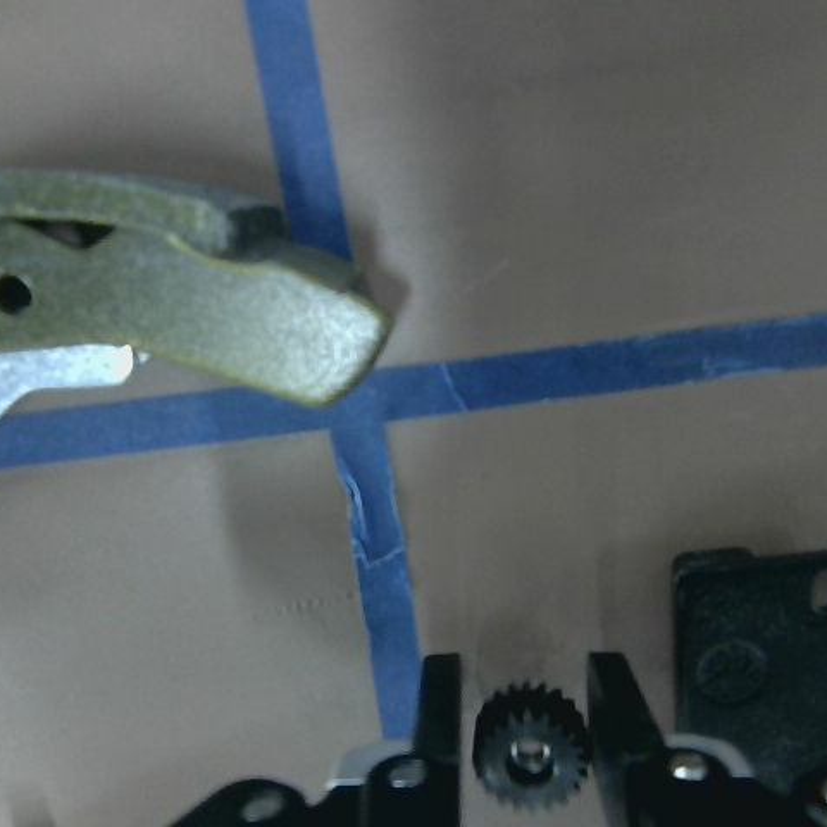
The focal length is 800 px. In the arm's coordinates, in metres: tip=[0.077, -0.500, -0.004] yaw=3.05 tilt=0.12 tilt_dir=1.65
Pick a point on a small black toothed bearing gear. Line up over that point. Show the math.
Small black toothed bearing gear: at (529, 755)
Spot straight below the gripper: (523, 703)
Gap right in the picture ~ 0.000 m
Gap up in the picture ~ -0.003 m
Picture right, in the arm's axes = (cos(yaw), sin(yaw)) = (cos(3.05), sin(3.05)) = (-0.996, 0.091)
Picture up, in the arm's axes = (-sin(yaw), cos(yaw)) = (-0.091, -0.996)
Move = gap right * picture right + gap up * picture up = 0.000 * (-0.996, 0.091) + (-0.003) * (-0.091, -0.996) = (0.000, 0.003) m
Goal = tip + move = (0.077, -0.500) + (0.000, 0.003) = (0.077, -0.497) m
Distance to move = sqrt(0.000**2 + 0.003**2) = 0.003 m
Lined up before the move (within 0.02 m)? 0.003 < 0.02, so yes
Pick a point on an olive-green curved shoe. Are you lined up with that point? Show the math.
Olive-green curved shoe: at (166, 319)
Spot straight below the gripper: (523, 703)
Gap right in the picture ~ -0.057 m
Gap up in the picture ~ 0.080 m
Picture right, in the arm's axes = (cos(yaw), sin(yaw)) = (cos(3.05), sin(3.05)) = (-0.996, 0.091)
Picture up, in the arm's axes = (-sin(yaw), cos(yaw)) = (-0.091, -0.996)
Move = gap right * picture right + gap up * picture up = -0.057 * (-0.996, 0.091) + 0.080 * (-0.091, -0.996) = (0.049, -0.085) m
Goal = tip + move = (0.077, -0.500) + (0.049, -0.085) = (0.126, -0.585) m
Distance to move = sqrt(0.049**2 + (-0.085)**2) = 0.098 m
Lined up (within 0.02 m)? 0.098 >= 0.02, so no
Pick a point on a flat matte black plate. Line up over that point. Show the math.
Flat matte black plate: at (781, 643)
Spot straight below the gripper: (523, 703)
Gap right in the picture ~ 0.049 m
Gap up in the picture ~ 0.016 m
Picture right, in the arm's axes = (cos(yaw), sin(yaw)) = (cos(3.05), sin(3.05)) = (-0.996, 0.091)
Picture up, in the arm's axes = (-sin(yaw), cos(yaw)) = (-0.091, -0.996)
Move = gap right * picture right + gap up * picture up = 0.049 * (-0.996, 0.091) + 0.016 * (-0.091, -0.996) = (-0.050, -0.011) m
Goal = tip + move = (0.077, -0.500) + (-0.050, -0.011) = (0.027, -0.511) m
Distance to move = sqrt((-0.050)**2 + (-0.011)**2) = 0.051 m
Lined up before the move (within 0.02 m)? 0.051 >= 0.02, so no
